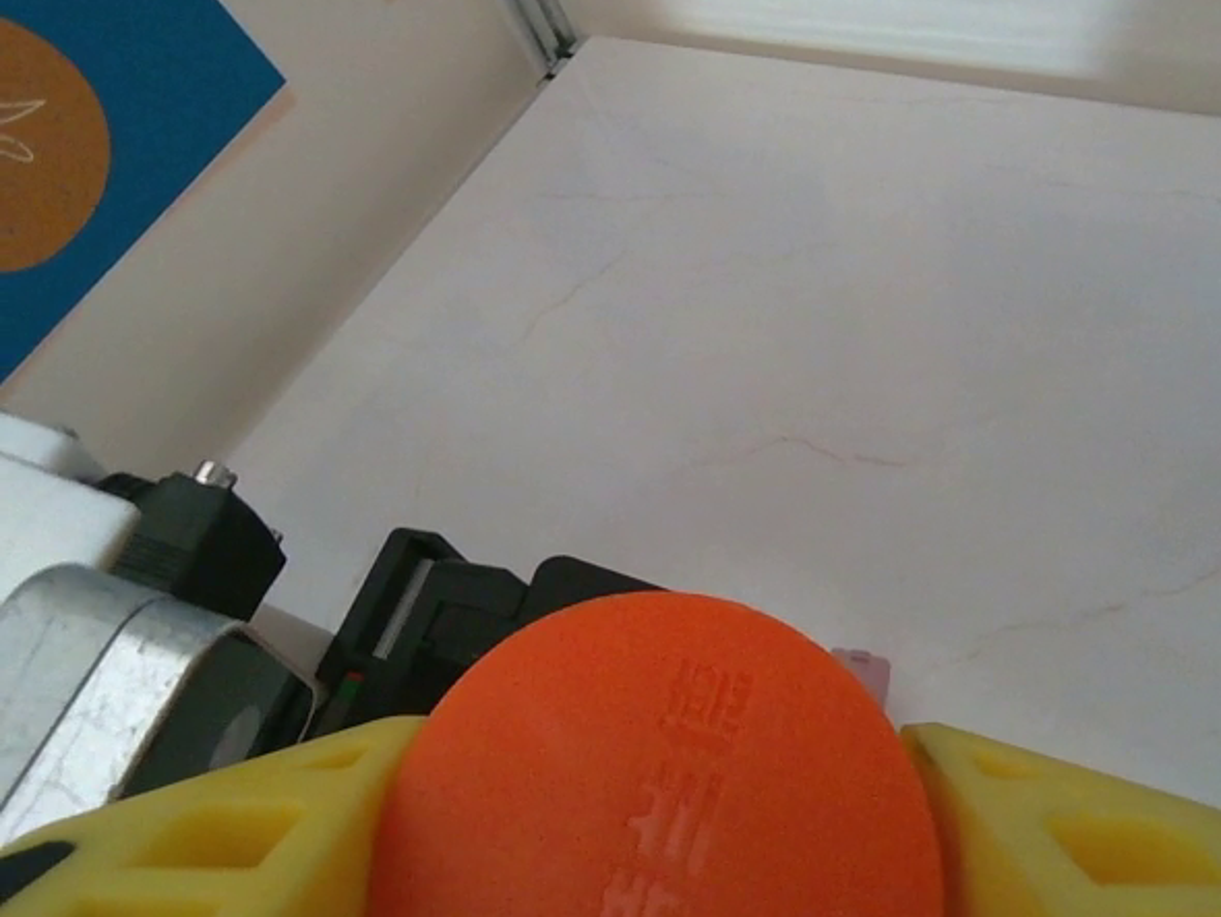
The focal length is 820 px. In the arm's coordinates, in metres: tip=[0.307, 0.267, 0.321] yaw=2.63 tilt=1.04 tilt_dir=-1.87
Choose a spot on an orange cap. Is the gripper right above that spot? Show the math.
Orange cap: pixel (654, 781)
Where the gripper would land: (669, 760)
Gap right in the image ≈ 0.005 m
Gap up in the image ≈ -0.006 m
Image right, in the arm's axes = (cos(yaw), sin(yaw)) = (cos(2.63), sin(2.63)) = (-0.872, 0.490)
Image up, in the arm's axes = (-sin(yaw), cos(yaw)) = (-0.490, -0.872)
Move = gap right × image right + gap up × image up = 0.005 × (-0.872, 0.490) + (-0.006) × (-0.490, -0.872) = (-0.001, 0.008) m
Goal = tip + move = (0.307, 0.267) + (-0.001, 0.008) = (0.306, 0.275) m
Length of the move = √((-0.001)² + 0.008²) = 0.008 m
Lined up (within 0.02 m)? 0.008 < 0.02, so yes
